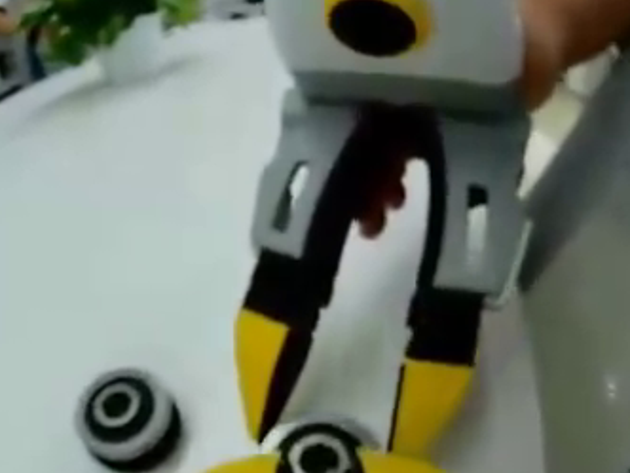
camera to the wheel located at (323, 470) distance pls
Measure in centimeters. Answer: 11.7 centimeters.
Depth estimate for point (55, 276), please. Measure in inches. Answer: 8.9 inches.
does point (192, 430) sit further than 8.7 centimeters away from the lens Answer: Yes.
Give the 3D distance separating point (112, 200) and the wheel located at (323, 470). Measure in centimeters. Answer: 27.3 centimeters.
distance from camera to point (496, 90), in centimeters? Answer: 10.6 centimeters.
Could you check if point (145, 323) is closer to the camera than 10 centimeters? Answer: No.
